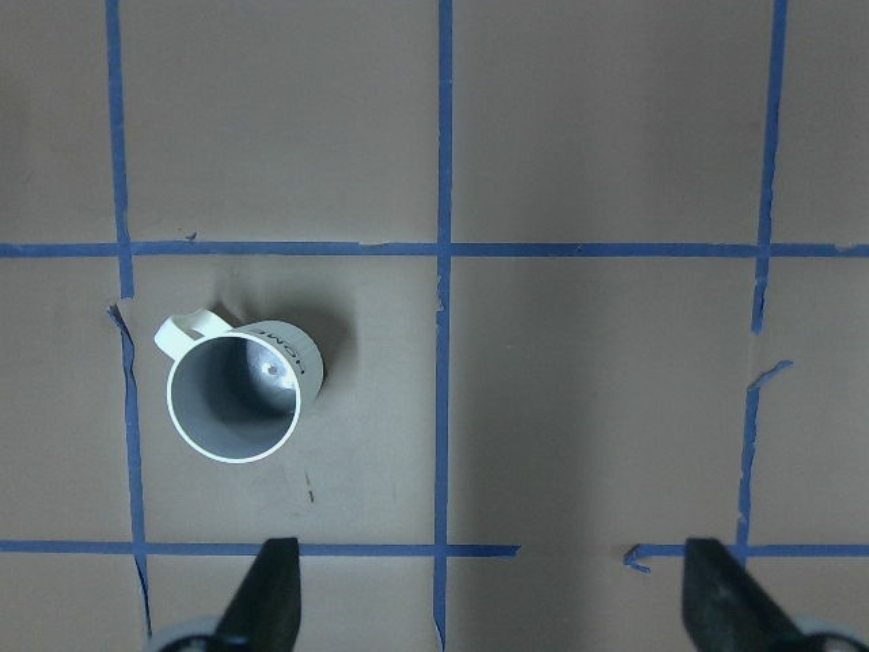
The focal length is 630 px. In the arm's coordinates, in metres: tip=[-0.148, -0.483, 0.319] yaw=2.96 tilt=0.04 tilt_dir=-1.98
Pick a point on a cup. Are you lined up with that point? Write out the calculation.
Cup: pixel (242, 383)
Where the gripper would land: (454, 370)
Gap right in the picture: about -0.163 m
Gap up in the picture: about -0.007 m
Picture right, in the arm's axes = (cos(yaw), sin(yaw)) = (cos(2.96), sin(2.96)) = (-0.984, 0.181)
Picture up, in the arm's axes = (-sin(yaw), cos(yaw)) = (-0.181, -0.984)
Move = gap right * picture right + gap up * picture up = -0.163 * (-0.984, 0.181) + (-0.007) * (-0.181, -0.984) = (0.162, -0.023) m
Target = tip + move = (-0.148, -0.483) + (0.162, -0.023) = (0.014, -0.506) m
Length of the move = sqrt(0.162^2 + (-0.023)^2) = 0.164 m
Lined up (within 0.02 m)? 0.164 >= 0.02, so no
